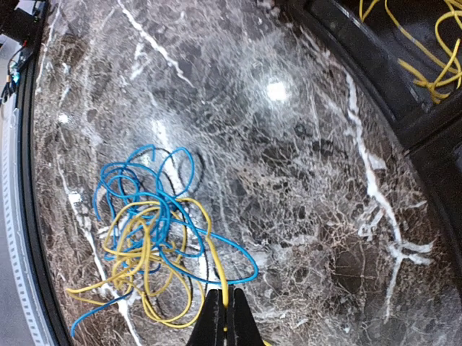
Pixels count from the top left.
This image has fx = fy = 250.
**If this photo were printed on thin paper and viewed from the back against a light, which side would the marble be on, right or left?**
left

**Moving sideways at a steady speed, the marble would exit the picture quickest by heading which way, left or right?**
right

